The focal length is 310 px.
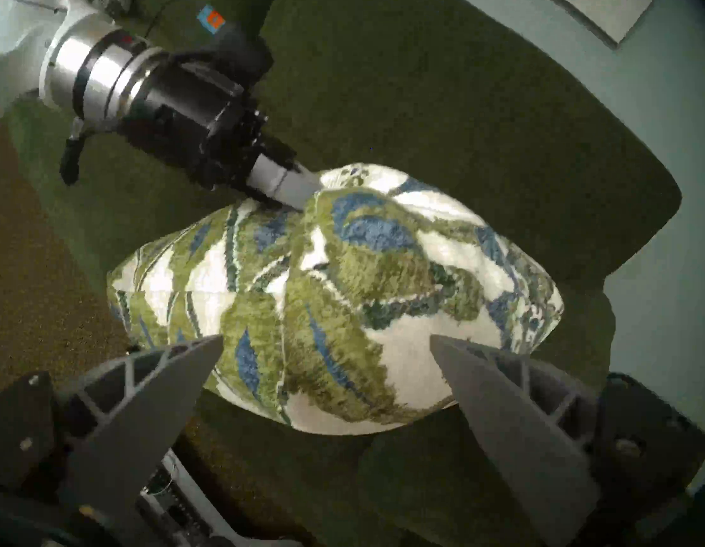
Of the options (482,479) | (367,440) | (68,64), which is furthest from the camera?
(367,440)

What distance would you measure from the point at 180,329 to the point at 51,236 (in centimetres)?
117.7

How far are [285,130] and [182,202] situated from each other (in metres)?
0.340

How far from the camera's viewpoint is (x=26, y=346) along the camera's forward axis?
741 millimetres

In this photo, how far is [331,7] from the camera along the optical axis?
1.912 feet

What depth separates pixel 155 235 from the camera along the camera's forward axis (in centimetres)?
51.2

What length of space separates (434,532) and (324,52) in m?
0.870

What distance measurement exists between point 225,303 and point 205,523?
0.824m

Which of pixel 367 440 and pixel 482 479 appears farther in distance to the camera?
pixel 367 440

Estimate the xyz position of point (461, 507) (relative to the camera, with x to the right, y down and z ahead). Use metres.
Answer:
(0.127, 0.268, 0.328)

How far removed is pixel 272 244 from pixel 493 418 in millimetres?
174

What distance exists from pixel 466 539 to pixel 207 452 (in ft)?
2.553

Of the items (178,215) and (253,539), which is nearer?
(178,215)

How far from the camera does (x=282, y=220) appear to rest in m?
0.226

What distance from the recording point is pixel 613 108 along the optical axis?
2.193ft

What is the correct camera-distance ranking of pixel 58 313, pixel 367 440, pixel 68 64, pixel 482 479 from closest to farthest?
pixel 68 64 < pixel 482 479 < pixel 367 440 < pixel 58 313

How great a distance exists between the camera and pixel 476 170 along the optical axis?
594 mm

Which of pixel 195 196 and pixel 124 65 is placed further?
pixel 195 196

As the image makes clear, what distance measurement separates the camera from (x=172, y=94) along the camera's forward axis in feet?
0.547

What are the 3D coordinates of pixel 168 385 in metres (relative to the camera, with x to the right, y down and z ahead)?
(-0.049, 0.030, 0.076)

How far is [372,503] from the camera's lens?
0.388 m

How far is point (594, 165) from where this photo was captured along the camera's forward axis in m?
0.507

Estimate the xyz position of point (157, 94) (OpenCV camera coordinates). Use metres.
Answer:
(-0.121, -0.111, 0.164)
